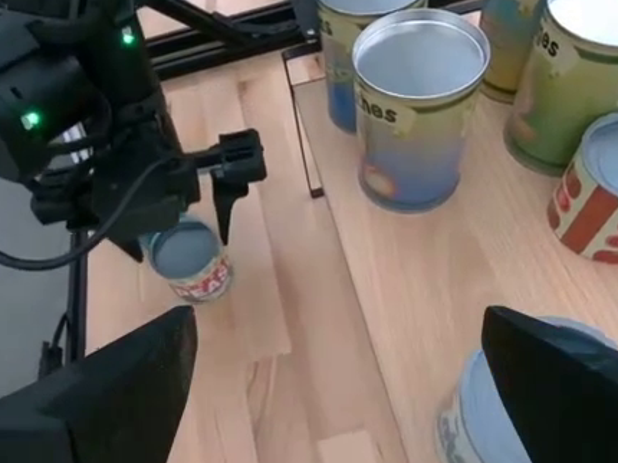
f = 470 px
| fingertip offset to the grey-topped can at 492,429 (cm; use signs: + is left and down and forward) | -5.5, 6.1, 3.3 |
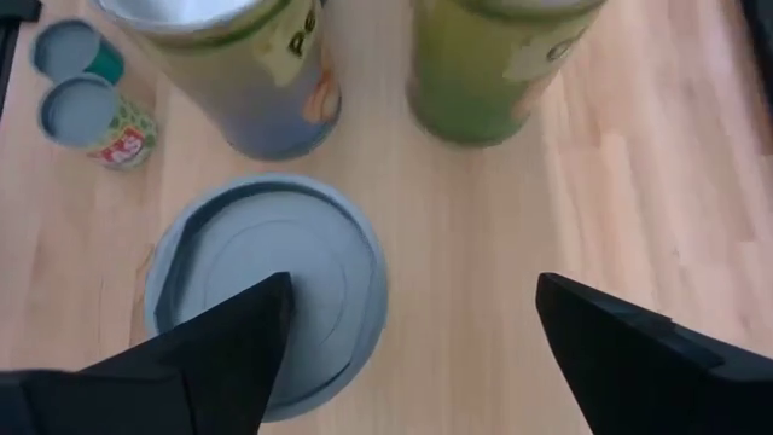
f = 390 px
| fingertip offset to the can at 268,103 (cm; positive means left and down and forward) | 5.5, -4.5, 6.2 |
